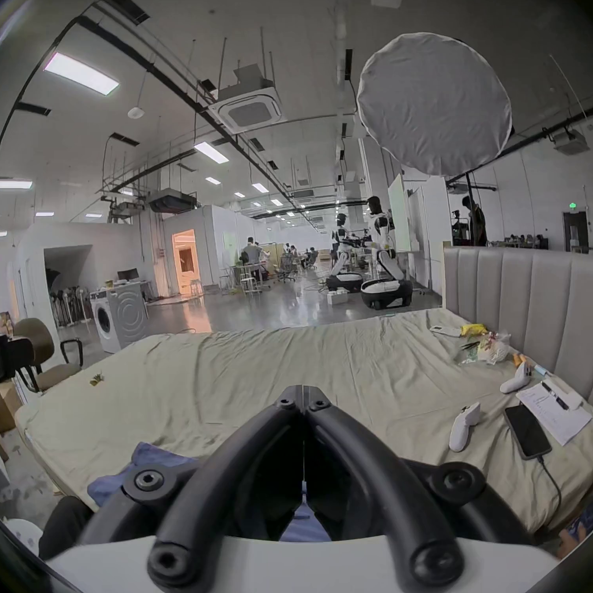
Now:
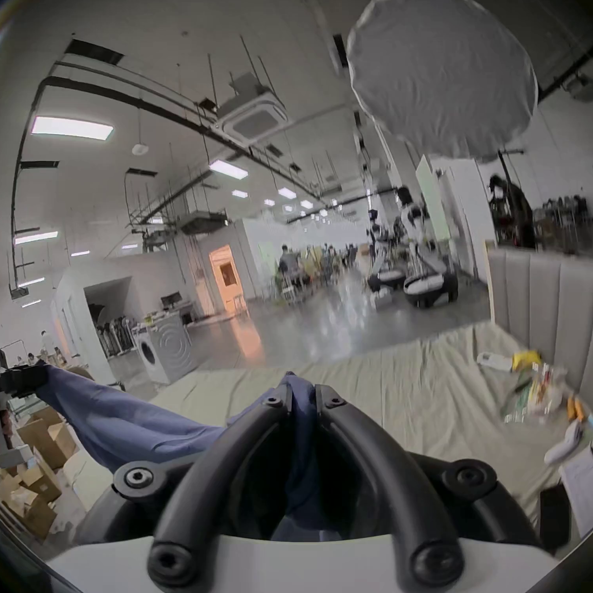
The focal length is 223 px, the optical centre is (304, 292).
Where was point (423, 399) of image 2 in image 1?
[385, 351]
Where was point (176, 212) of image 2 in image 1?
[148, 187]
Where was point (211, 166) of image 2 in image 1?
[196, 146]
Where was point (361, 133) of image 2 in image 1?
[344, 144]
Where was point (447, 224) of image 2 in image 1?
[409, 238]
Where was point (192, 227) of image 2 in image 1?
[161, 204]
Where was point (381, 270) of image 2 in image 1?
[340, 272]
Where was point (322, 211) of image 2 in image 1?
[289, 212]
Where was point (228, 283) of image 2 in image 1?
[184, 269]
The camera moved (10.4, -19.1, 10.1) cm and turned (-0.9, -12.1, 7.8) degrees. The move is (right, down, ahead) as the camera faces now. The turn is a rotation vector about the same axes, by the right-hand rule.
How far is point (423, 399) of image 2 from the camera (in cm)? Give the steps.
Match in image 1: (385, 351)
Lens distortion: too large to triangulate
Depth by eye ≈ 60.8 cm
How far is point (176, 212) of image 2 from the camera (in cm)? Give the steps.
Match in image 1: (148, 187)
Lens distortion: too large to triangulate
Depth by eye ≈ 686.3 cm
